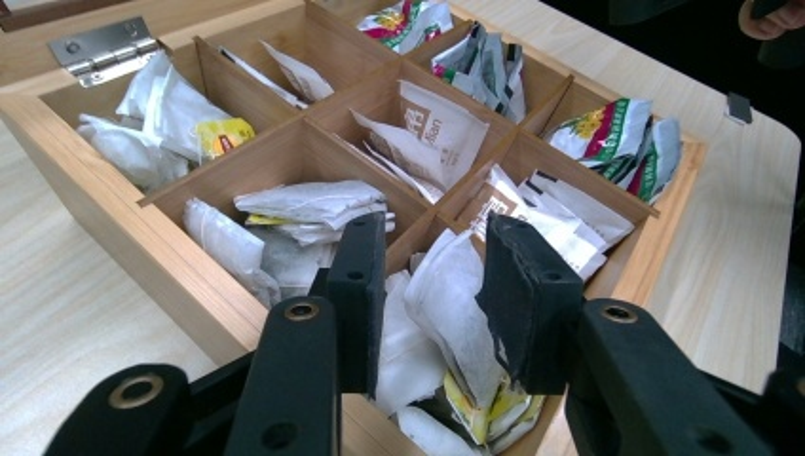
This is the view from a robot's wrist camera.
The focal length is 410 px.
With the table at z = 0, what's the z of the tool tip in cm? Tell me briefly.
The drop is 9.8 cm.
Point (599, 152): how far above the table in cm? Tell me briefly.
Its height is 7.0 cm.
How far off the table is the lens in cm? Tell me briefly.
The camera is at 19.1 cm.
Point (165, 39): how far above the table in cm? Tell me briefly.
It's 7.4 cm up.
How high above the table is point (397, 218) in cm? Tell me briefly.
It's 6.5 cm up.
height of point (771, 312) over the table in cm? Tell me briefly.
It's 0.0 cm up.
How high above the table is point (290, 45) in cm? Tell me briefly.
Its height is 5.5 cm.
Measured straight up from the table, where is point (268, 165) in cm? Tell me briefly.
Its height is 6.1 cm.
